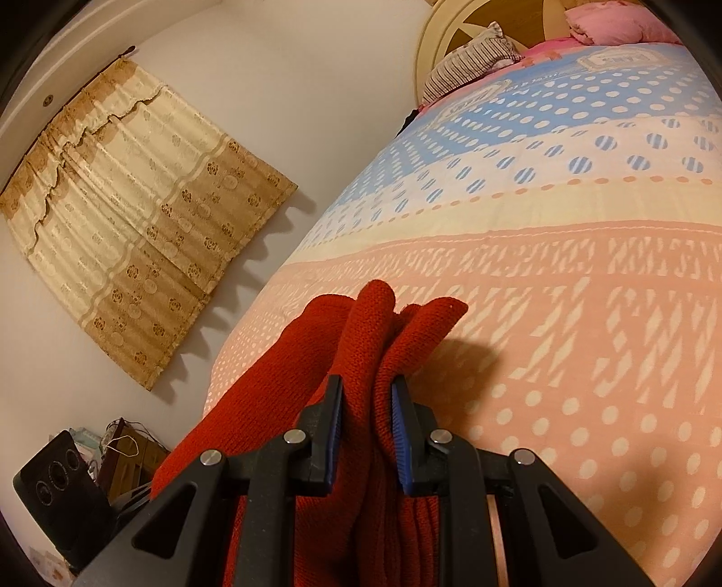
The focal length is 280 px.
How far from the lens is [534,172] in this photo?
9.34 inches

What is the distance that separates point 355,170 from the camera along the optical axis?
177.6cm

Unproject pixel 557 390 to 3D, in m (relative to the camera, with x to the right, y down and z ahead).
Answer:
(0.106, 0.044, 0.120)

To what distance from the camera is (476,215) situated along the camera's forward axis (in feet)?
0.892

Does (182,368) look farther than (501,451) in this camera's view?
Yes

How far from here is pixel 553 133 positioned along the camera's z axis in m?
0.253

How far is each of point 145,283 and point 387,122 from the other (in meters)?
1.977

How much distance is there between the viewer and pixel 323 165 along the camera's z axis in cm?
165.7

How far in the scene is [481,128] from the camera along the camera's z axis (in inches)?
16.90

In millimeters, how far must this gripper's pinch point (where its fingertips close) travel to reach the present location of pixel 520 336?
107

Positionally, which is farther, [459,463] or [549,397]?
[549,397]

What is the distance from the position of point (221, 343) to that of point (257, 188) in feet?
3.041

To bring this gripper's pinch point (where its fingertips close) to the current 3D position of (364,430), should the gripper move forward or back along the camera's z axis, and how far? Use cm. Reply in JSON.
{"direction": "back", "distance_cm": 2.9}

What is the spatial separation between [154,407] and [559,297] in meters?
1.907

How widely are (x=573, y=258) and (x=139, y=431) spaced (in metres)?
2.111

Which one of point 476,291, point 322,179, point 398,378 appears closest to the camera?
point 398,378

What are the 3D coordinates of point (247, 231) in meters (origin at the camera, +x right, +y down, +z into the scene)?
(-0.662, -0.451, 1.449)

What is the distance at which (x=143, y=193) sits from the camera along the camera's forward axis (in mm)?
1070

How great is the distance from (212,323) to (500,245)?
1.557m

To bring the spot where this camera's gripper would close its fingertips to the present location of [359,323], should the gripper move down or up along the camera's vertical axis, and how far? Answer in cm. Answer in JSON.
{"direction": "up", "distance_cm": 3.1}

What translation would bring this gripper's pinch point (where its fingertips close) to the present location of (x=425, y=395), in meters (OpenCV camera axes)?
(0.042, 0.023, 0.056)

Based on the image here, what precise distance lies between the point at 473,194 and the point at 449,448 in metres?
0.313

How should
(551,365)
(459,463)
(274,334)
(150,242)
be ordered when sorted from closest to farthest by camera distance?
(459,463) < (551,365) < (274,334) < (150,242)

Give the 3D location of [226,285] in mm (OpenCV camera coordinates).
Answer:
(-776, -143, 1443)

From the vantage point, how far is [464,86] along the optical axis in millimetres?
939

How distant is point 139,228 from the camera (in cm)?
109.4

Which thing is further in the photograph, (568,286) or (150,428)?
(150,428)
